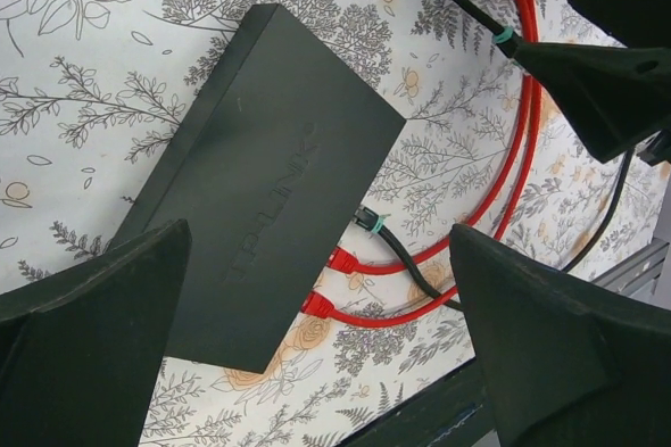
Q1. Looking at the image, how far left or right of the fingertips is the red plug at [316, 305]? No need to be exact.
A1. left by 2 mm

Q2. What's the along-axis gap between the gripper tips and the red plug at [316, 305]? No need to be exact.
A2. 27 mm

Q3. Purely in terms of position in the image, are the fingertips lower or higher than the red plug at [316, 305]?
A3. higher

